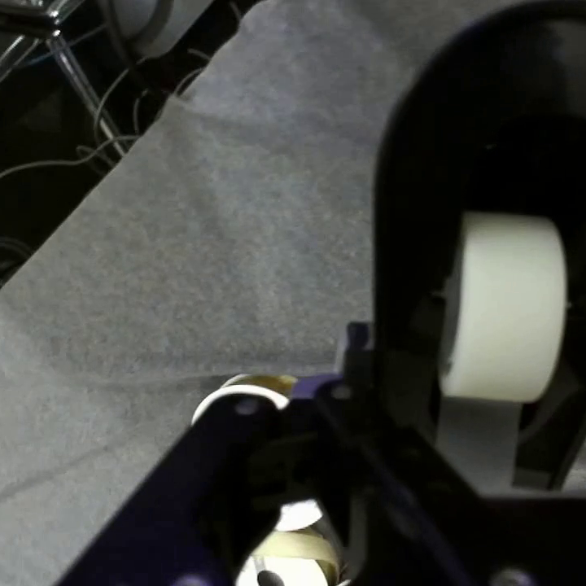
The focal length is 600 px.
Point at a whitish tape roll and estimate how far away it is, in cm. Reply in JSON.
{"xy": [505, 290], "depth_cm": 12.9}
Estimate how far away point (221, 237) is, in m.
0.36
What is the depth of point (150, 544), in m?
0.08
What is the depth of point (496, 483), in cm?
16.2
